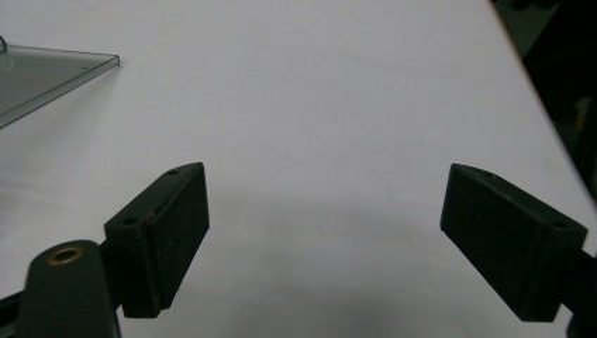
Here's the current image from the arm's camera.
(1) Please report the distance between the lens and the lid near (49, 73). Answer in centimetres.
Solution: Looks like 19.1 cm.
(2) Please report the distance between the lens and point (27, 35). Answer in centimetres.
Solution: Looks like 22.0 cm.
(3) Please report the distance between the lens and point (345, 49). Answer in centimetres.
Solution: Looks like 22.5 cm.
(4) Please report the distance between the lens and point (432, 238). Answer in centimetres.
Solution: Looks like 13.9 cm.
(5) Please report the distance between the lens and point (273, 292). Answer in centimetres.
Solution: Looks like 12.3 cm.
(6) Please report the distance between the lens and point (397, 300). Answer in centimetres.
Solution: Looks like 12.3 cm.
